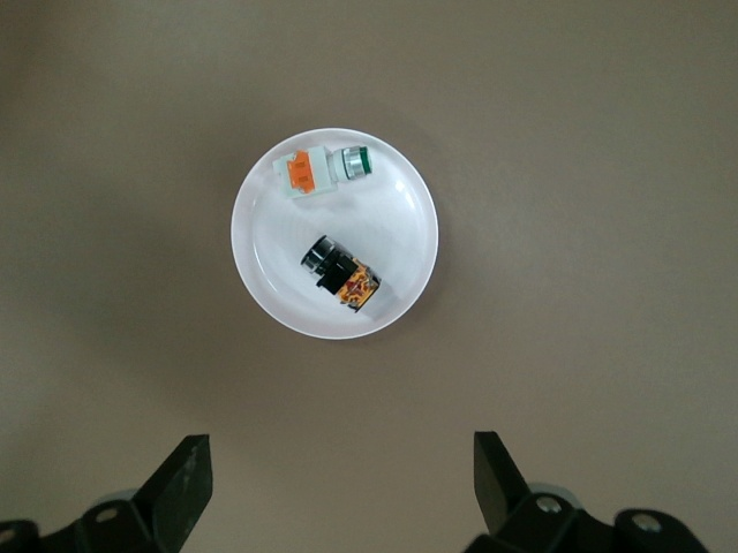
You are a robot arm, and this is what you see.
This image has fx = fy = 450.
Comparing pixel (x=497, y=209) and pixel (x=27, y=517), the more distant object is pixel (x=27, y=517).
Pixel (x=497, y=209) and pixel (x=27, y=517) are 23.7 inches apart.
Measured in 3D, the distance from pixel (x=353, y=533) to pixel (x=336, y=328) is 8.6 inches.
From the viewpoint of this photo, pixel (x=151, y=395) is 17.9 inches away.
The distance separating pixel (x=544, y=378) and pixel (x=151, y=395) is roughly 15.2 inches.
Pixel (x=353, y=533) has a depth from the camera of 17.7 inches.
